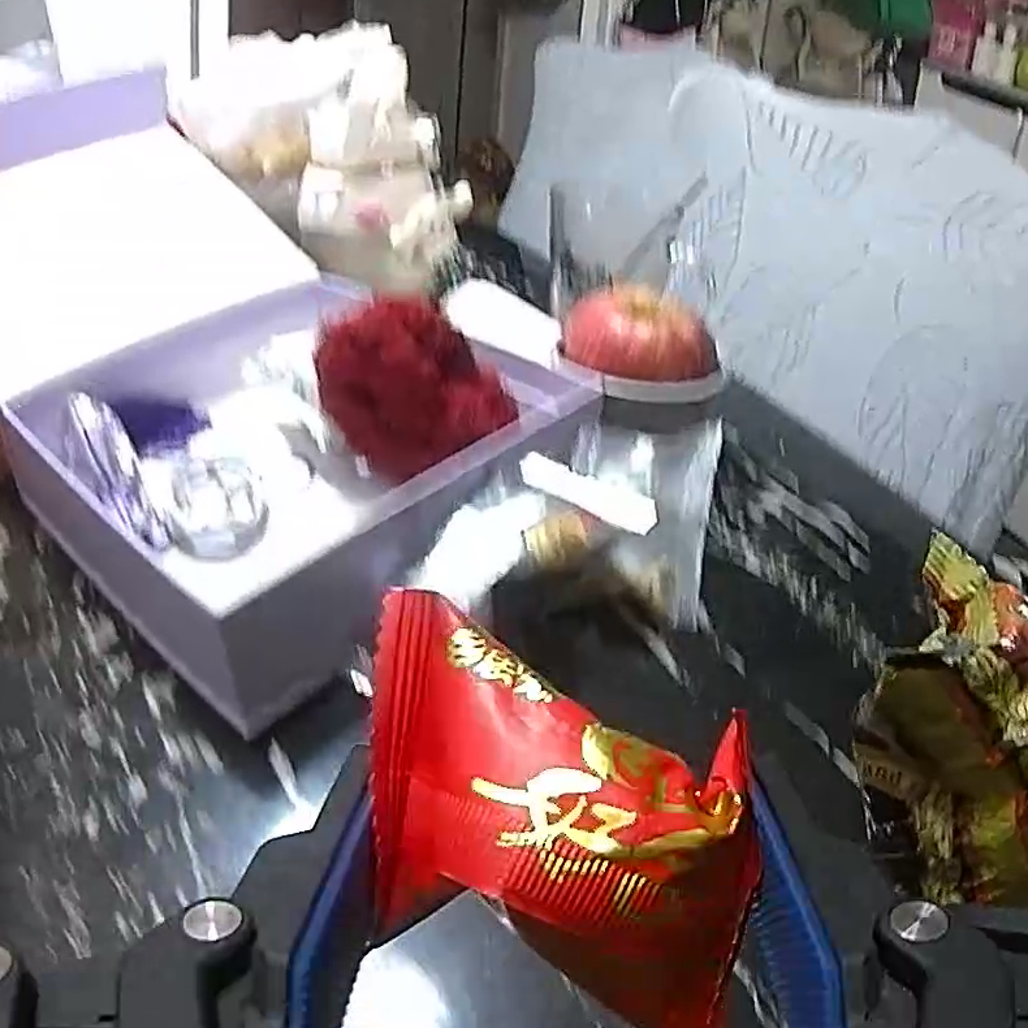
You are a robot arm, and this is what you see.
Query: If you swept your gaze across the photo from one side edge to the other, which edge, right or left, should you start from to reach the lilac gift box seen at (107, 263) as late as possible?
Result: right
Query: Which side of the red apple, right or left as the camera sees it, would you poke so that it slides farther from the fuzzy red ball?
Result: left
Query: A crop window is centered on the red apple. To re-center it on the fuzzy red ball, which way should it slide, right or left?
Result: left
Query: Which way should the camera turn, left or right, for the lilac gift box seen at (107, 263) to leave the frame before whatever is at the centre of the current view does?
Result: right
